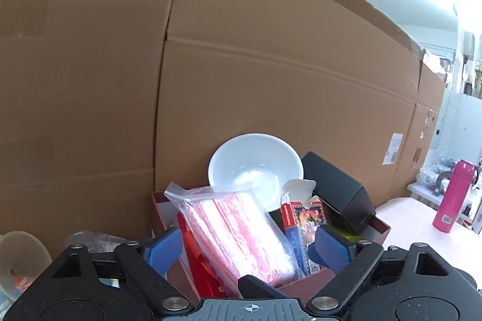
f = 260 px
In the camera image, is the red box at column 314, row 284 up or down from the pink flask?
(A) up
(B) down
-> (B) down
On the screen, which way vertically is the white bowl at column 255, row 169 from the red box at column 314, row 284? Up or down?
(A) up
(B) down
-> (A) up
quick one: does the pink flask move right or left to get to the black box at column 338, row 189?
(A) left
(B) right
-> (A) left
Is the black box at column 338, row 189 too wide for a 20 millimetres grip?
(A) No
(B) Yes
-> (B) Yes
Picture the camera frozen in place: which way must the red box at column 314, row 284 move to reach the horizontal centre of the image?
(A) left
(B) right
-> (A) left
To get the black box at column 338, row 189 over to the pink flask, would it have to move closer to the camera or farther from the camera?
(A) farther
(B) closer
-> (A) farther
